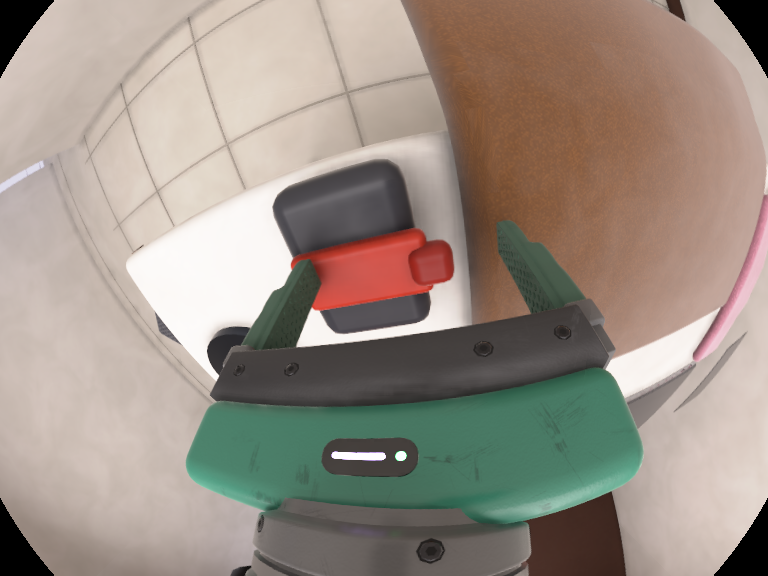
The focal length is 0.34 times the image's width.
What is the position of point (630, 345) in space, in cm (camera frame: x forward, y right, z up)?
(23.3, 32.4, -7.5)

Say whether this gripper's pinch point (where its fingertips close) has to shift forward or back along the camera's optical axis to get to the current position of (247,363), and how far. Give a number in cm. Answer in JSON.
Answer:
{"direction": "back", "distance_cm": 7.8}

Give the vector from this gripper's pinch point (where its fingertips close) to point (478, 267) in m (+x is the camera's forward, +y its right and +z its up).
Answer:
(0.037, 0.060, -0.005)

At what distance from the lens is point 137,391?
133.5cm

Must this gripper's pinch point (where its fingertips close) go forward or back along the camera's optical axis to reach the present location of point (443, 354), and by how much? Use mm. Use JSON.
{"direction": "back", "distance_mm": 92}

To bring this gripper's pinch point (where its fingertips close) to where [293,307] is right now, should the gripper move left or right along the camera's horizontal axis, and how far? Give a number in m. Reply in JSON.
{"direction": "left", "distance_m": 0.057}

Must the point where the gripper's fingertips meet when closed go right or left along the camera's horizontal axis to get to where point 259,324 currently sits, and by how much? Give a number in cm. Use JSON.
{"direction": "left", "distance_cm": 6.8}

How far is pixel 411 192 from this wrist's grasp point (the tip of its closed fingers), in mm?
68

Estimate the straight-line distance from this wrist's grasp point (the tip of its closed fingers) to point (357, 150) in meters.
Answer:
0.099

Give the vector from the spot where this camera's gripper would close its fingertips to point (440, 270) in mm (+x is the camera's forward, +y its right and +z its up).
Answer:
(1, 22, -10)

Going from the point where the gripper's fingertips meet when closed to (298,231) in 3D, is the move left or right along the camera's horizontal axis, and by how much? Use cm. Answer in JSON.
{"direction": "left", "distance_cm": 6.5}

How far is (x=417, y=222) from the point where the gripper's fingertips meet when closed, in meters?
0.067

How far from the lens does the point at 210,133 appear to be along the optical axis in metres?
0.752

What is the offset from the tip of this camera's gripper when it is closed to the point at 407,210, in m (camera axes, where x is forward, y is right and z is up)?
(0.003, 0.003, 0.027)

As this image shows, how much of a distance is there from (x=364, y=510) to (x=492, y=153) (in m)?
0.166

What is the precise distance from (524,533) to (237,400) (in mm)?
78

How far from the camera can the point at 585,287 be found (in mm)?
183

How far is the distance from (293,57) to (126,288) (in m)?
1.869

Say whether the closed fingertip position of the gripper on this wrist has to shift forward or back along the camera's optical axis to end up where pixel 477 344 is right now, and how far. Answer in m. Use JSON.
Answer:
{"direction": "back", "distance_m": 0.093}

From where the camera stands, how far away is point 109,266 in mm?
1152
